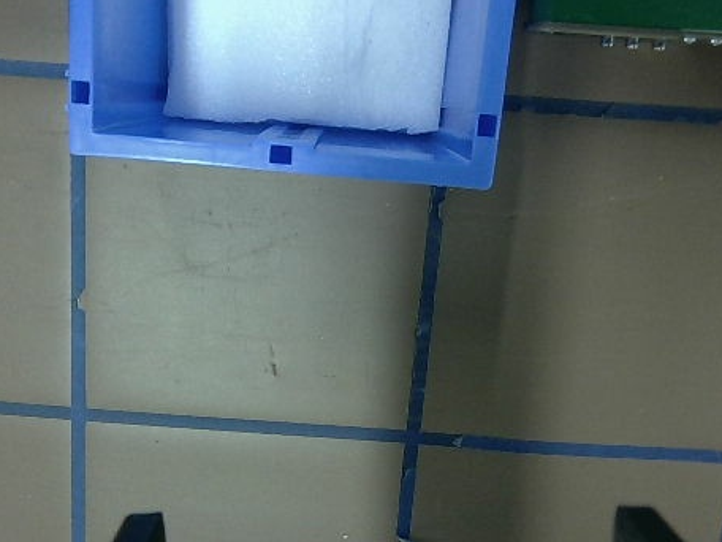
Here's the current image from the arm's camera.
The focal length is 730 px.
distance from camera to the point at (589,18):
39.7 cm
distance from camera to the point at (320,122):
44.3 cm
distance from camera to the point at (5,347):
49.5 cm
